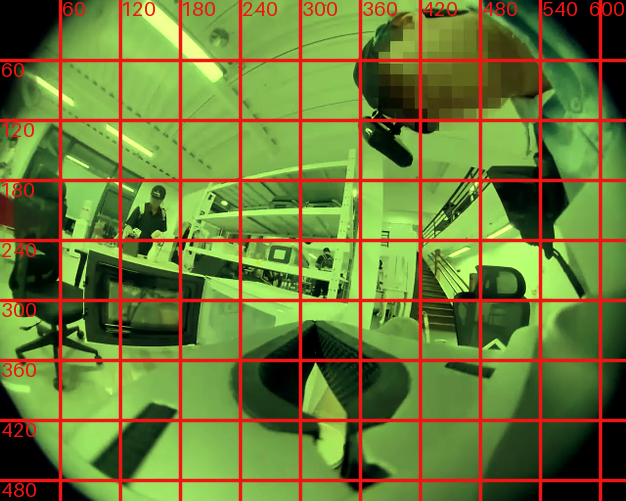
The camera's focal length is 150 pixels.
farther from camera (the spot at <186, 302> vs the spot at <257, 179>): The spot at <257, 179>
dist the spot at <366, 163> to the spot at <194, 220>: 2.23 metres
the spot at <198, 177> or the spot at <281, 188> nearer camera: The spot at <281, 188>
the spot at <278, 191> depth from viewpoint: 1.59 metres
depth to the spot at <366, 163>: 1.43 metres
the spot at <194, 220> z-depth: 1.61 metres
